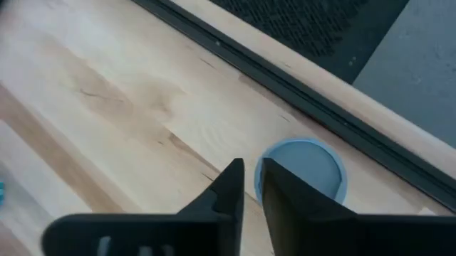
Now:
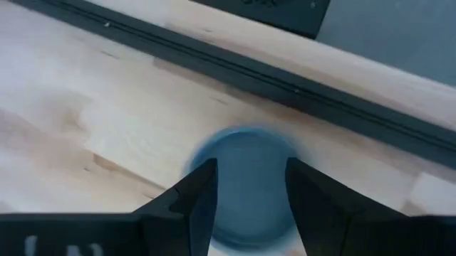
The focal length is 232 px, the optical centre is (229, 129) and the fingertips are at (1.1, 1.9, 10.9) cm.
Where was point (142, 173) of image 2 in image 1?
[206, 157]
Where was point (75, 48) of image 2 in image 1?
[182, 52]
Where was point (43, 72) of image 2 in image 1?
[151, 63]
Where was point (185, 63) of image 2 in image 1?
[265, 84]
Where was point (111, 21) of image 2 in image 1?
[222, 42]
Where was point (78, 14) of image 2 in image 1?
[199, 32]
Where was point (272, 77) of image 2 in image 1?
[329, 109]
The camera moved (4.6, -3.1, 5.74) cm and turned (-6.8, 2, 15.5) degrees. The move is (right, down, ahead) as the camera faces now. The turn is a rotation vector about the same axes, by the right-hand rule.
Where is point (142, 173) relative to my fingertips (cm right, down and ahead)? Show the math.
Match in image 1: (206, 157)
Lens distortion: small
Without the rotation = (206, 157) rotated by (6.8, -2, -15.5) degrees = (203, 136)
Disparity in x = 203 - 142 = 61 px
Pixels from centre = 203 - 229 = -26 px
Depth = (focal length · move right - pixels from centre · move ahead) / disparity = (232 · 4.6 - (-26) · 5.74) / 61 = (1067.2 - (-149.24)) / 61 = 1216.44 / 61 = 19.9 cm
Right of the camera = (x - centre x) · depth / focal length = (142 - 229) · 19.9 / 232 = -7.5 cm
Down from the camera = (y - centre y) · depth / focal length = (173 - 129) · 19.9 / 232 = 3.8 cm
From the fingertips = (right, down, depth) - fingertips = (-7.5, 3.8, 19.9) - (1.1, 1.9, 10.9) = (-8.6, 1.9, 9.0) cm
Is that point where the fingertips would close? no
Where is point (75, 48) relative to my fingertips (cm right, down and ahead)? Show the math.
Match in image 1: (182, 52)
Lens distortion: small
Without the rotation = (182, 52) rotated by (6.8, -2, -15.5) degrees = (147, 37)
Disparity in x = 147 - 75 = 72 px
Pixels from centre = 147 - 229 = -82 px
Depth = (focal length · move right - pixels from centre · move ahead) / disparity = (232 · 4.6 - (-82) · 5.74) / 72 = (1067.2 - (-470.68)) / 72 = 1537.88 / 72 = 21.4 cm
Right of the camera ≈ -14.5 cm
Down from the camera ≈ -7.6 cm
From the fingertips = (right, down, depth) - fingertips = (-14.5, -7.6, 21.4) - (1.1, 1.9, 10.9) = (-15.6, -9.5, 10.5) cm
Is that point where the fingertips would close? no
